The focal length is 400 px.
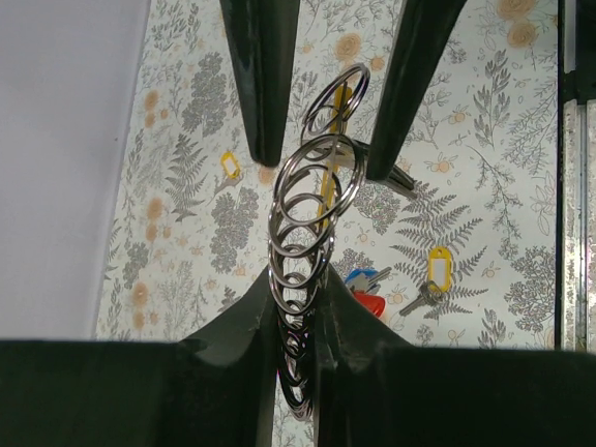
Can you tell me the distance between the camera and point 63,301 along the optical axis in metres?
0.713

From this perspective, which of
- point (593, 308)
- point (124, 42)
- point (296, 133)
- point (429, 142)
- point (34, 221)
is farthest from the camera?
point (124, 42)

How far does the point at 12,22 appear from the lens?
640 mm

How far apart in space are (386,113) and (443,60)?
44.7 cm

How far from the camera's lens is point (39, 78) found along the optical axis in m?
0.675

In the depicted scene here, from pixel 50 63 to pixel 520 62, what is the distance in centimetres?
72.4

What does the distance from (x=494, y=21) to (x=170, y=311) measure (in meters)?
0.588

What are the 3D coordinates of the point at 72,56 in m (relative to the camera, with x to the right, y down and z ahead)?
(-0.406, -0.301, 0.721)

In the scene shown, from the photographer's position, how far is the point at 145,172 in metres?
0.727

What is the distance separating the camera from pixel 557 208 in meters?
0.379

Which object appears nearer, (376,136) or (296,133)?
(376,136)

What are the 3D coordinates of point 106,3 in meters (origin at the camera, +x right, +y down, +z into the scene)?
(-0.371, -0.425, 0.770)

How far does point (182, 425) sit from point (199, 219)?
0.611 m

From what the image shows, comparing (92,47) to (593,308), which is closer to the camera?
(593,308)

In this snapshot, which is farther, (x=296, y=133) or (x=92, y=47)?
(x=92, y=47)

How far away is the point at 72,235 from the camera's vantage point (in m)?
0.726

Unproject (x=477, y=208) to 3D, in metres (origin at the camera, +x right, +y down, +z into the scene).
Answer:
(0.188, -0.016, 0.417)

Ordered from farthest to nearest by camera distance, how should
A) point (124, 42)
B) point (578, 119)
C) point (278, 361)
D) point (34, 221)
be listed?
point (124, 42) → point (34, 221) → point (578, 119) → point (278, 361)

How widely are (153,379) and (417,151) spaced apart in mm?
464

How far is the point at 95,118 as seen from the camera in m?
0.758

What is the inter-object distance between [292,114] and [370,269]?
0.249 m

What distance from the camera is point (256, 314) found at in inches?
3.63

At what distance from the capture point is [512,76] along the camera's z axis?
0.419 metres
